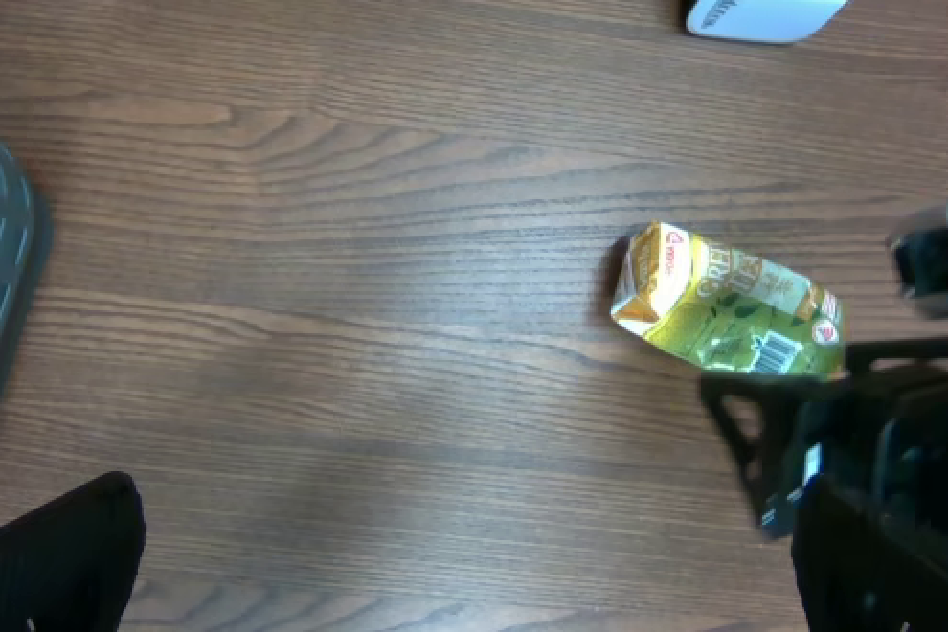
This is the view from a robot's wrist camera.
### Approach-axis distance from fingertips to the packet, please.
Around 24.0 centimeters to go.

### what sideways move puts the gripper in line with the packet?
14.4 centimeters to the right, approximately.

